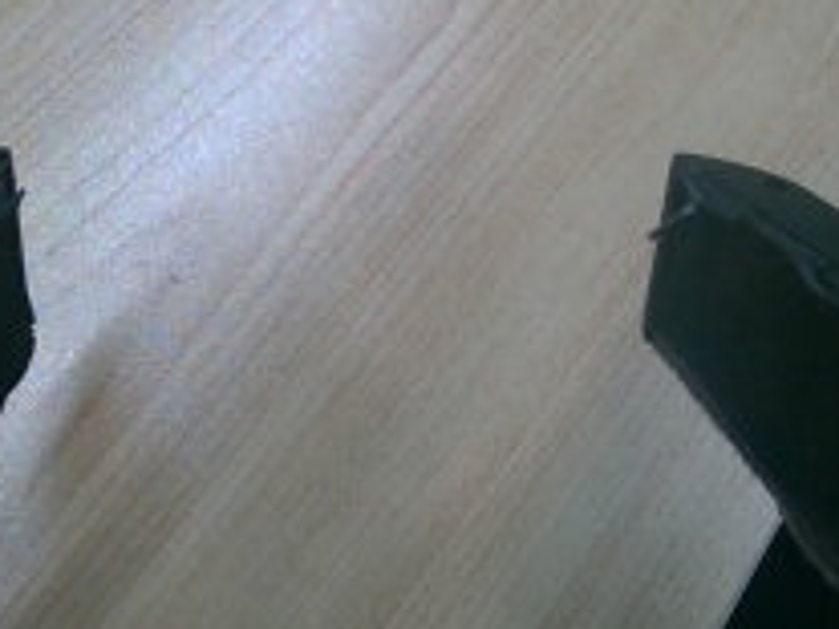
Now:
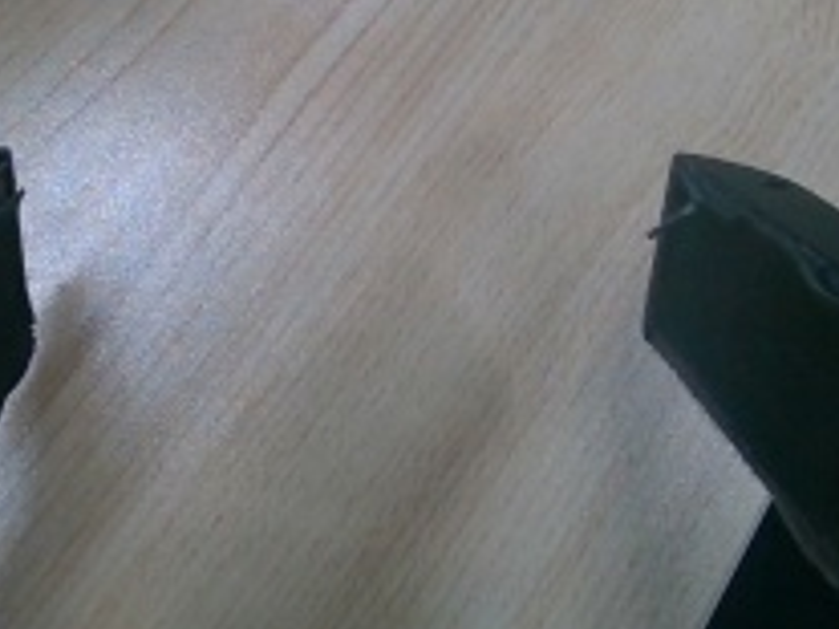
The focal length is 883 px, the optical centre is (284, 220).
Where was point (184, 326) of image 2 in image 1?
[280, 318]
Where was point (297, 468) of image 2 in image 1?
[377, 447]
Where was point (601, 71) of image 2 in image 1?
[648, 113]
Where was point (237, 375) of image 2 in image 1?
[325, 363]
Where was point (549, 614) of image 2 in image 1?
[596, 587]
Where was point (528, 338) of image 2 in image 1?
[581, 344]
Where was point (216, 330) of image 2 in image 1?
[308, 323]
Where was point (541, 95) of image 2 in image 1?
[595, 131]
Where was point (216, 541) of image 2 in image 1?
[305, 507]
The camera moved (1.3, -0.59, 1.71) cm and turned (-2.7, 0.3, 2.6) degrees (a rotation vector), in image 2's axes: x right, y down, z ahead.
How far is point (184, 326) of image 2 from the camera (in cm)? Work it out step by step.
In image 1: (280, 318)
Lens distortion: small
Without the rotation = (280, 318) rotated by (2.7, -0.3, -2.6) degrees = (279, 276)
Parallax in x = 279 − 184 = 95 px
Pixels from centre = 279 − 284 = -5 px
Depth = (focal length × move right − pixels from centre × move ahead) / parallax = (883 × 1.3 − (-5) × 1.71) / 95 = (1147.9 − (-8.55)) / 95 = 1156.45 / 95 = 12.2 cm
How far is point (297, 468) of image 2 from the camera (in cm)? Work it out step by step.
In image 1: (377, 447)
Lens distortion: small
Without the rotation = (377, 447) rotated by (2.7, -0.3, -2.6) degrees = (380, 399)
Parallax in x = 380 − 297 = 83 px
Pixels from centre = 380 − 284 = 96 px
Depth = (focal length × move right − pixels from centre × move ahead) / parallax = (883 × 1.3 − 96 × 1.71) / 83 = (1147.9 − 164.16) / 83 = 983.74 / 83 = 11.9 cm
